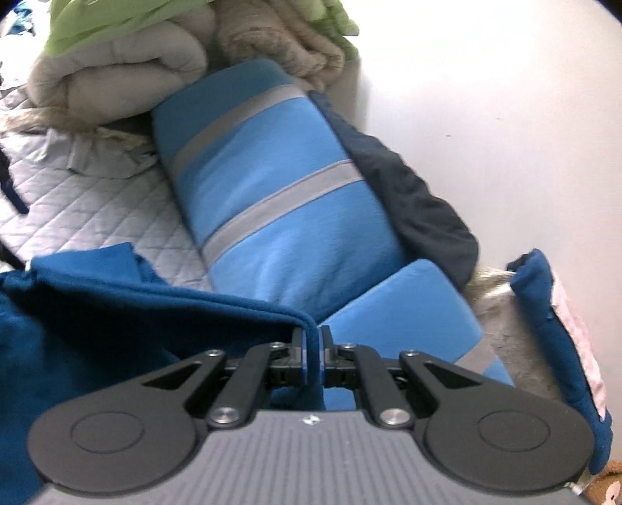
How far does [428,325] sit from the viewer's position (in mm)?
381

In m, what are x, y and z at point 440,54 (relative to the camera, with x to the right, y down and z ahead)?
(0.403, -0.635, 0.647)

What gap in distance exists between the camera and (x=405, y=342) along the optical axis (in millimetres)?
381

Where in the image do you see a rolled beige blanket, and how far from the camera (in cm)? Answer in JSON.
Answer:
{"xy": [128, 66], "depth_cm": 38.8}

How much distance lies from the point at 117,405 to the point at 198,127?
549 mm

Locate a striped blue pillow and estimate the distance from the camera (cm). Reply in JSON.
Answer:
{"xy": [272, 202], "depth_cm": 44.8}

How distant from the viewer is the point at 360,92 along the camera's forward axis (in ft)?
2.56

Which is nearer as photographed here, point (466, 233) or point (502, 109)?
point (466, 233)

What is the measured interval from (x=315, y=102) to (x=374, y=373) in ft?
1.78

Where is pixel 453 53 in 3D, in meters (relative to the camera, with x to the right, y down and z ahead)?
(0.440, -0.637, 0.626)

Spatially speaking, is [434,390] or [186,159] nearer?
[434,390]

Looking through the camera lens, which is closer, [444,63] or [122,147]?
[122,147]

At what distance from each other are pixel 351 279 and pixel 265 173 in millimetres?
220

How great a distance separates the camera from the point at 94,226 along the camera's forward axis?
345mm

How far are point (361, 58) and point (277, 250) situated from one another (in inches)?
30.36

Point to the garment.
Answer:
(163,311)

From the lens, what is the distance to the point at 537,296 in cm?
35.3

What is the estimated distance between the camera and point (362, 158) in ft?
1.50

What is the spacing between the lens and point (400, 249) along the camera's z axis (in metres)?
0.45

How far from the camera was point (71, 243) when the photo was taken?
0.969 feet
